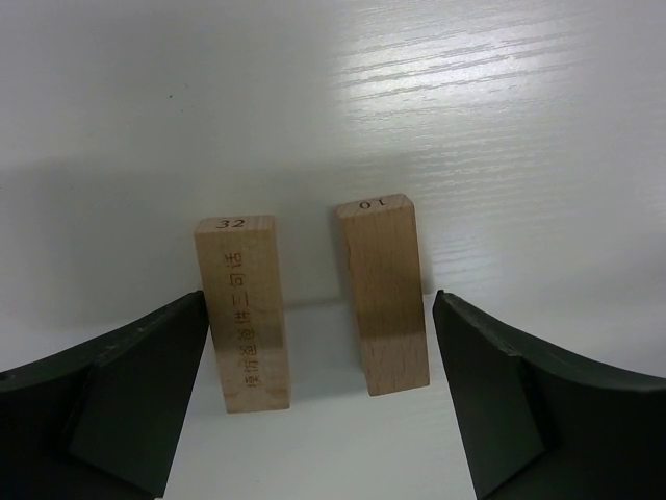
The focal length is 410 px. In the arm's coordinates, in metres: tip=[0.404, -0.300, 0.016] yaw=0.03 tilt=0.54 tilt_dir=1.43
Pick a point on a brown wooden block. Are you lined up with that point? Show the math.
Brown wooden block: at (380, 224)
Where the gripper would land: (317, 296)
Error right in the image ≈ 0.020 m
Error up in the image ≈ 0.030 m
Image right, in the arm's axes = (cos(yaw), sin(yaw)) = (cos(0.03), sin(0.03)) = (1.000, 0.030)
Image up, in the arm's axes = (-sin(yaw), cos(yaw)) = (-0.030, 1.000)
Move = error right · image right + error up · image up = 0.020 · (1.000, 0.030) + 0.030 · (-0.030, 1.000) = (0.019, 0.031) m
Goal = tip + move = (0.404, -0.300) + (0.019, 0.031) = (0.423, -0.269) m
Length of the move = √(0.019² + 0.031²) = 0.036 m
Lined up (within 0.02 m)? 0.036 ≥ 0.02, so no
